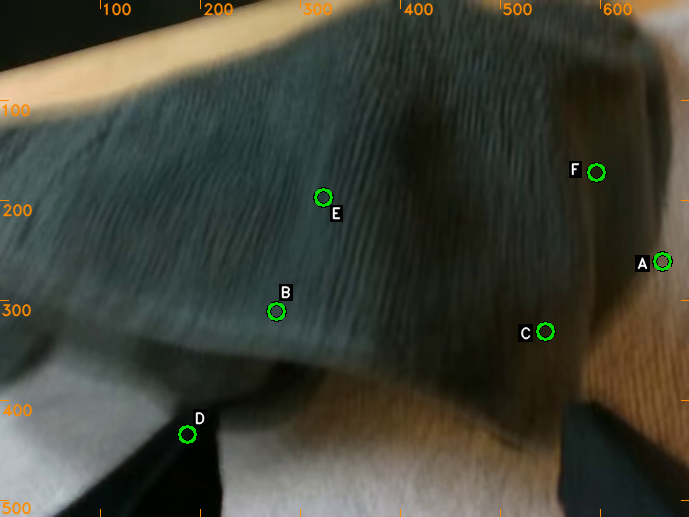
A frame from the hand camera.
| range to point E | 17.0cm. |
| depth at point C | 17.7cm. |
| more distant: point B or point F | Point F. |
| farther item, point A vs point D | Point A. |
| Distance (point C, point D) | 11.4cm. |
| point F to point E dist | 8.3cm. |
